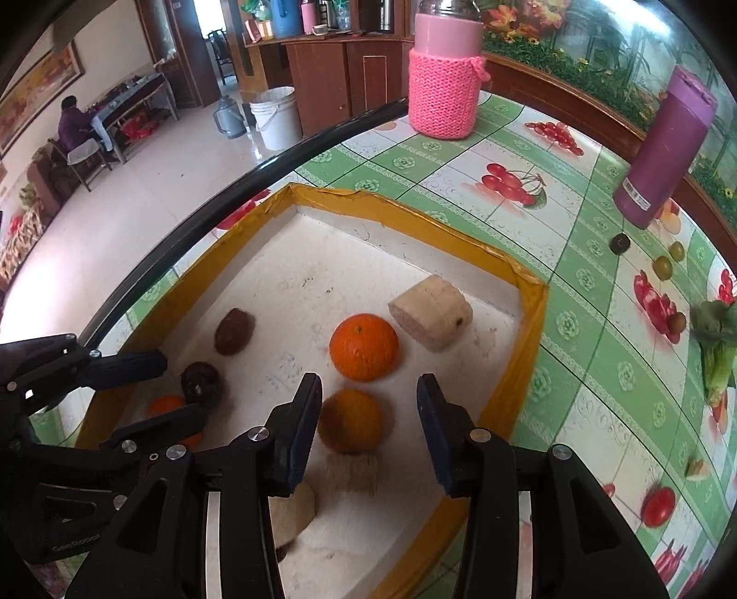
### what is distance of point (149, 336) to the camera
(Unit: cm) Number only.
13.9

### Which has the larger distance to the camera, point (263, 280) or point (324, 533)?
point (263, 280)

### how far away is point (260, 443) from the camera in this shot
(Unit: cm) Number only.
7.3

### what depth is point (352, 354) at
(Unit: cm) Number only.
13.3

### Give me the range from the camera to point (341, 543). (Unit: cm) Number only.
10.9

